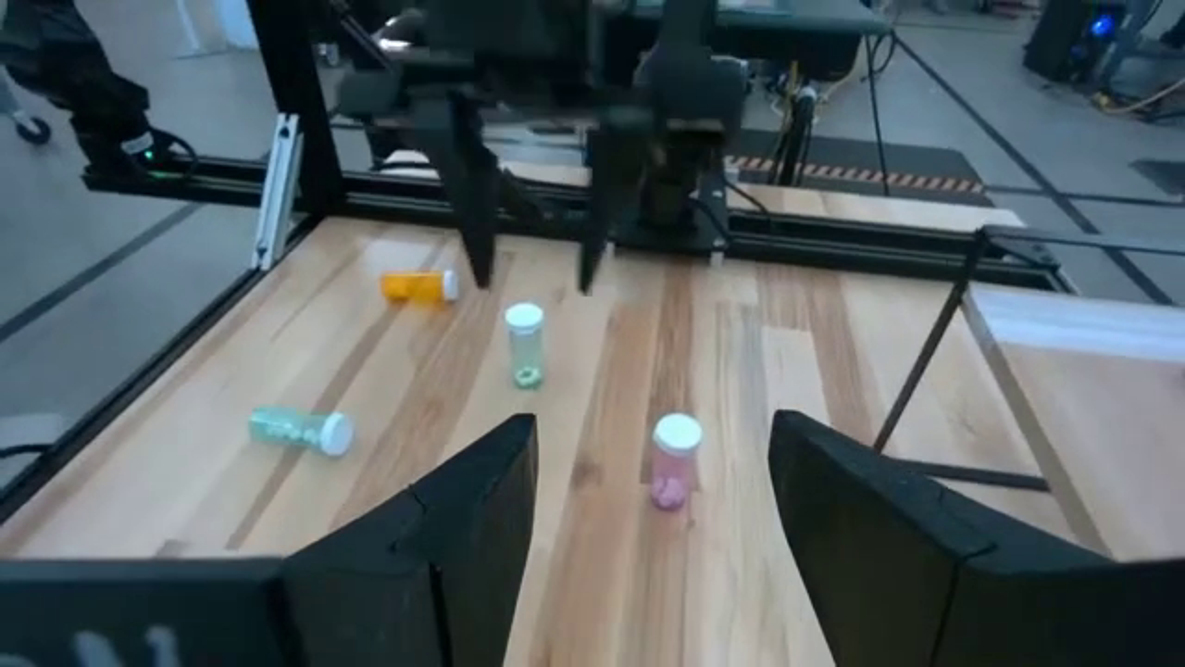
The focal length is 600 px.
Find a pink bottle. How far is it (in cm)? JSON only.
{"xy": [676, 432], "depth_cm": 33.9}
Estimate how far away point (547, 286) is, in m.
0.555
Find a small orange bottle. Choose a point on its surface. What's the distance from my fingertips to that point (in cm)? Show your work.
Where the fingertips would meet: at (658, 437), depth ≈ 10.9 cm
Small orange bottle: at (410, 286), depth ≈ 52.2 cm
Ahead = object depth - fingertip depth = 52.2 - 10.9 = 41.3 cm
Right of the fingertips ≈ -17.7 cm
Down from the fingertips ≈ -6.2 cm
Total distance = √(ahead² + right² + down²) = √(41.3² + (-17.7)² + (-6.2)²) = 45.4 cm
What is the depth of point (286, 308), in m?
0.512
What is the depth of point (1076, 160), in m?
3.082
